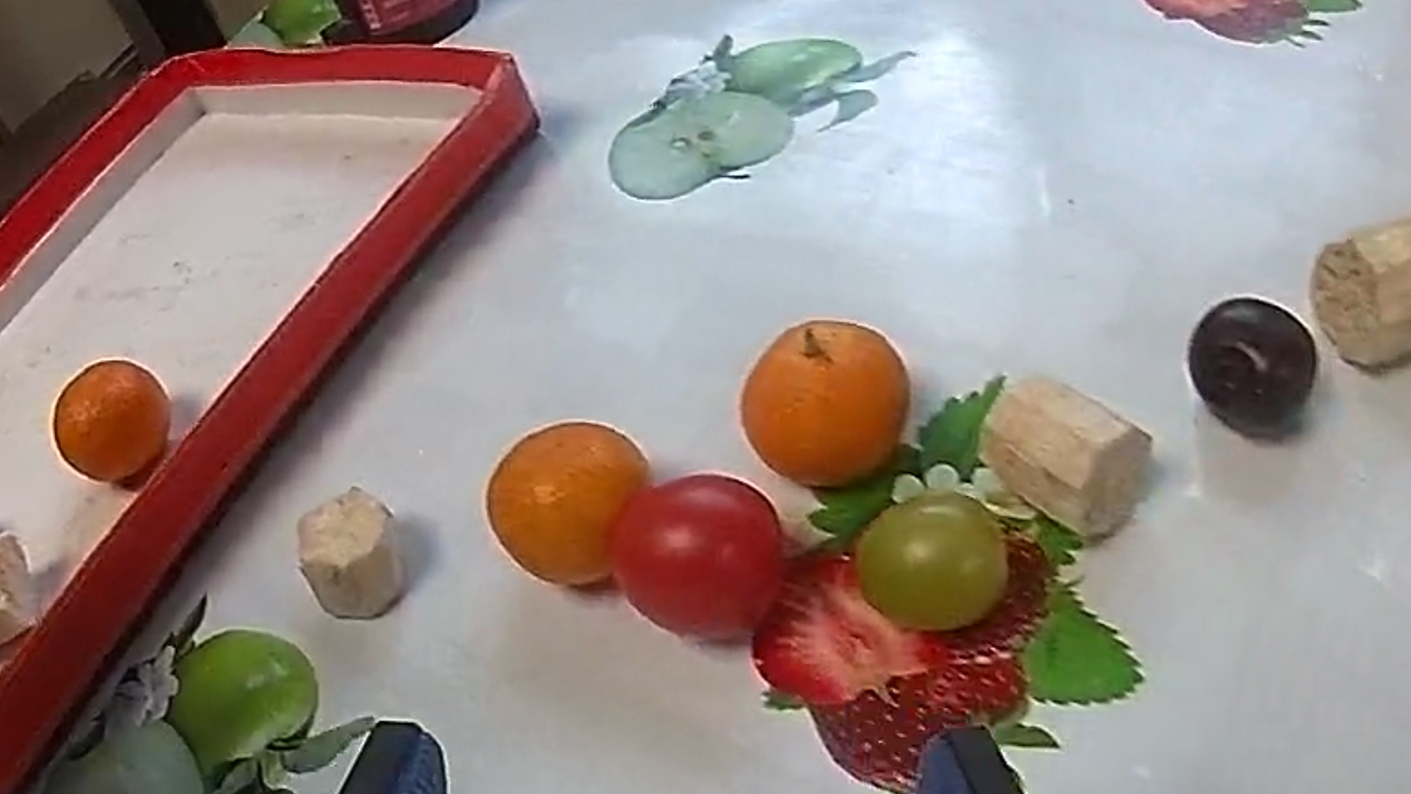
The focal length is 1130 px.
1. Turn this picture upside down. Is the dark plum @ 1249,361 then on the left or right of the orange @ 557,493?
left
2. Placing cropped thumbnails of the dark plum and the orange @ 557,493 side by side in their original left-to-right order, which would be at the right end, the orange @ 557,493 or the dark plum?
the dark plum
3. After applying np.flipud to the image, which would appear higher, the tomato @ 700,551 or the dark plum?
the tomato
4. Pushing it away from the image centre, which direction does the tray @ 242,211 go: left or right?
left
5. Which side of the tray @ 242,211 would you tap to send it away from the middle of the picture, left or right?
right
